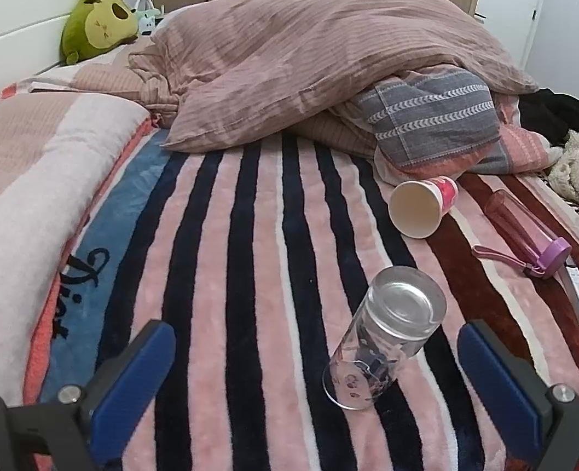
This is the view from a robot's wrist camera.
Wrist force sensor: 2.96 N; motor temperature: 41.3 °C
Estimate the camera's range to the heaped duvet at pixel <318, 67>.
57.3 cm
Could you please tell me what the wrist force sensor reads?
The wrist force sensor reads 2.96 N.
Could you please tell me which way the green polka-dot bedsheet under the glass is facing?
The bedding is striped, not green polka-dot.
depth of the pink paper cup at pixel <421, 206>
43.9 cm
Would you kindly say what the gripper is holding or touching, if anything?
Nothing.
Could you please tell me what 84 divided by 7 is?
It is 12.
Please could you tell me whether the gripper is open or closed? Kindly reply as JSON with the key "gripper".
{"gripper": "open"}
